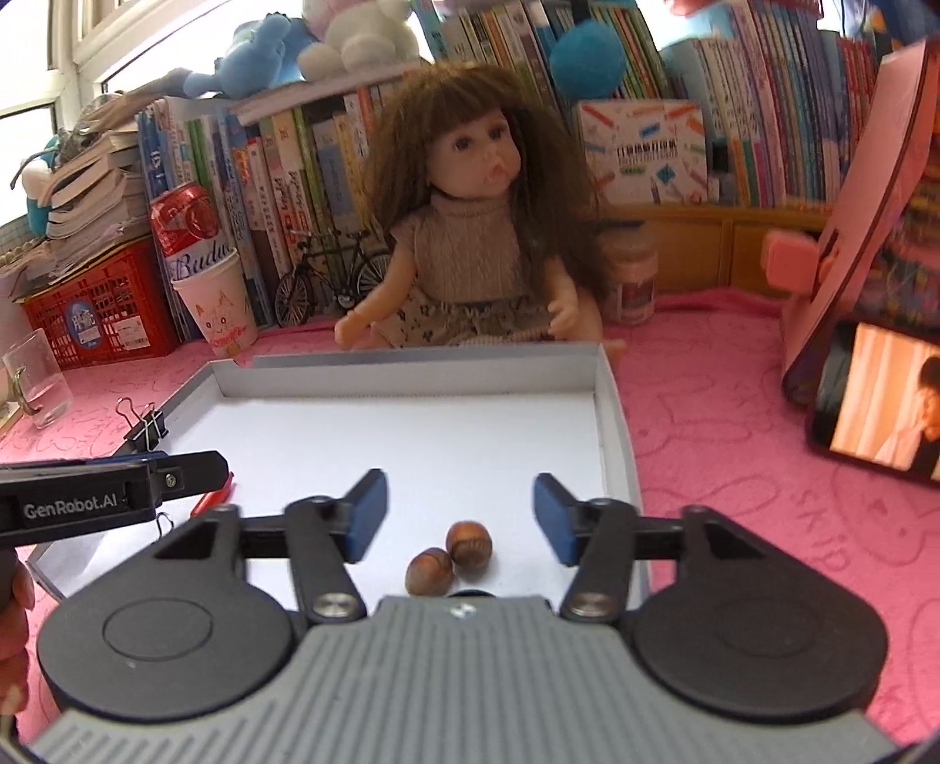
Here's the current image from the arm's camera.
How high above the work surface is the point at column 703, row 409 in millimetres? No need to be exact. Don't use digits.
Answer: Zero millimetres.
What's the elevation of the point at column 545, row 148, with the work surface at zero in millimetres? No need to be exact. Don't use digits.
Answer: One hundred forty-seven millimetres.
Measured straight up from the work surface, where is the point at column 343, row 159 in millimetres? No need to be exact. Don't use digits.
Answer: One hundred sixty-one millimetres.
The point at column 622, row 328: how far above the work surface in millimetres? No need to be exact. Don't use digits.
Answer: Zero millimetres.
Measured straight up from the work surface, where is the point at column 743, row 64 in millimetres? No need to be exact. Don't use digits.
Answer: Two hundred thirty-six millimetres.
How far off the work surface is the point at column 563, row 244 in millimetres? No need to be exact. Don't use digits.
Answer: Seventy-six millimetres.
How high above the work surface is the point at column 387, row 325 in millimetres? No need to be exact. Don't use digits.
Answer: Thirty-two millimetres.
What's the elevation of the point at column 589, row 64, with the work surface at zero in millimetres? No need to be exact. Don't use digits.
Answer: Two hundred twenty-three millimetres.
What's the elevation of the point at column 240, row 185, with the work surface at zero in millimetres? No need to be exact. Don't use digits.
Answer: One hundred sixty-four millimetres.
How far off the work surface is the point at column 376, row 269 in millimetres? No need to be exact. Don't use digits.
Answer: Forty-five millimetres.
